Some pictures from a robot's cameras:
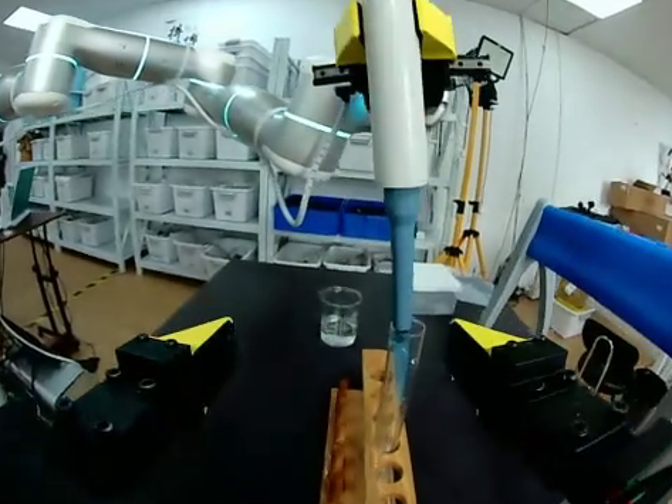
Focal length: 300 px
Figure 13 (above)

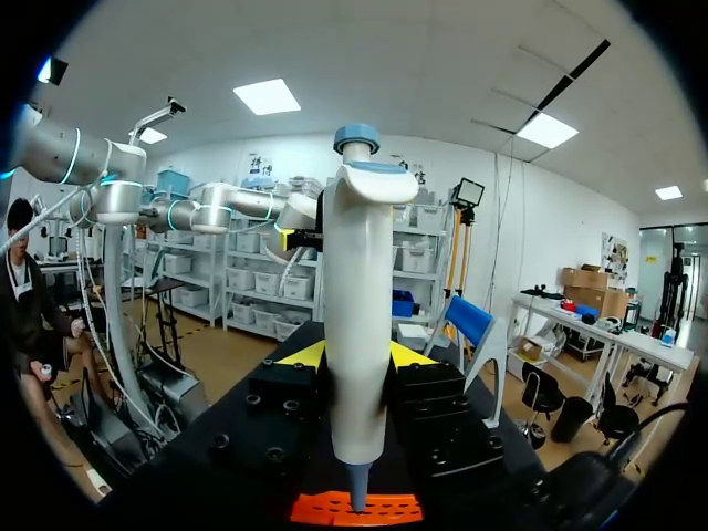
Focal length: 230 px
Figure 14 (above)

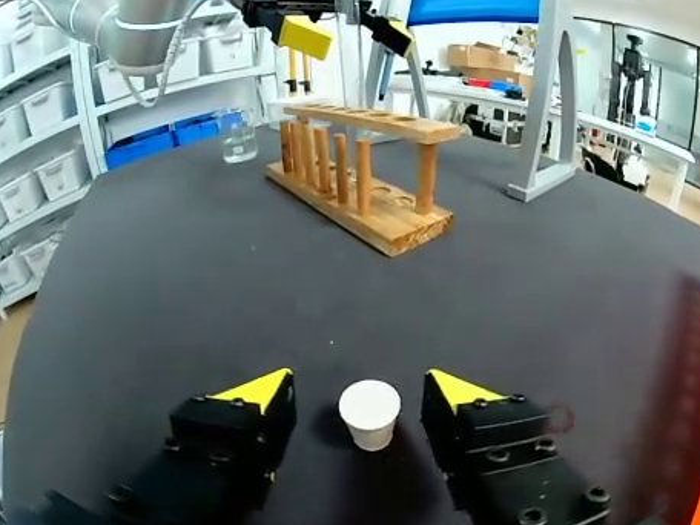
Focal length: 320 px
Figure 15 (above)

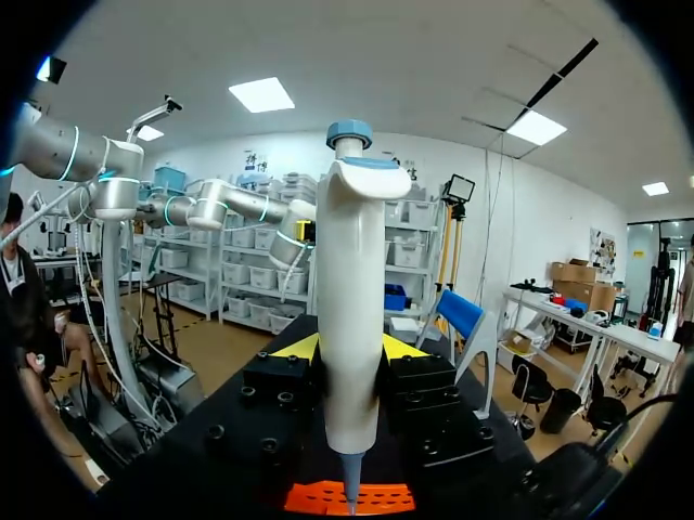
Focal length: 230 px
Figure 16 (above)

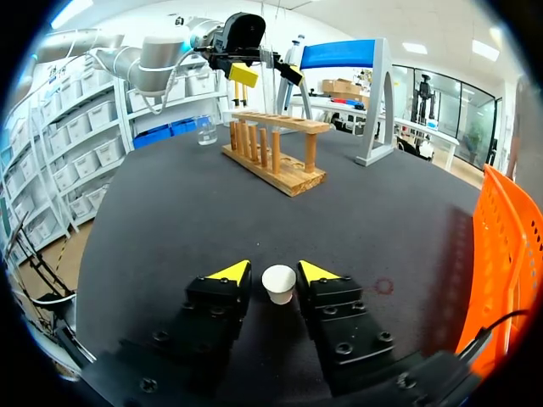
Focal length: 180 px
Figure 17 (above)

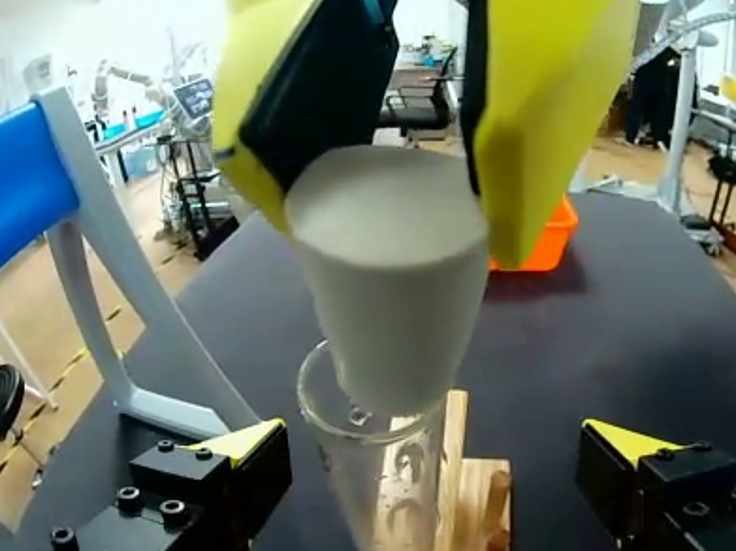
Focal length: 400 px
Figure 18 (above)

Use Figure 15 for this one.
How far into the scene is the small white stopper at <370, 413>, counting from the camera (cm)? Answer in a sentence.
The z-distance from the camera to the small white stopper at <370, 413> is 10.0 cm.
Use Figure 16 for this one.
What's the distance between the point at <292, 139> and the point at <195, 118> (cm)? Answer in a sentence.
From the point at <292, 139> to the point at <195, 118> it is 148.5 cm.
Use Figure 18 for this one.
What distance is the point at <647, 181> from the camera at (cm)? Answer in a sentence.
The point at <647, 181> appears at a camera distance of 261.3 cm.
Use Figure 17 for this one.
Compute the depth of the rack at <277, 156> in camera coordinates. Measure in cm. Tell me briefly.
The rack at <277, 156> sits 23.6 cm from the camera.
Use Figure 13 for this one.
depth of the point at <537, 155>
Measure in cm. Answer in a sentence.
The estimated depth of the point at <537, 155> from the camera is 214.1 cm.
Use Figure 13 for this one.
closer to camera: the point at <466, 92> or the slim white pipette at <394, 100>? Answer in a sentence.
Comparing the point at <466, 92> and the slim white pipette at <394, 100>, the smaller distance from the camera belongs to the slim white pipette at <394, 100>.
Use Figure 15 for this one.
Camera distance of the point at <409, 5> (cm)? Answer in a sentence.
The estimated depth of the point at <409, 5> from the camera is 35.3 cm.
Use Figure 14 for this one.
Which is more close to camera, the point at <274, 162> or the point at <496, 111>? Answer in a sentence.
Of the point at <274, 162> and the point at <496, 111>, the shallower in depth is the point at <496, 111>.
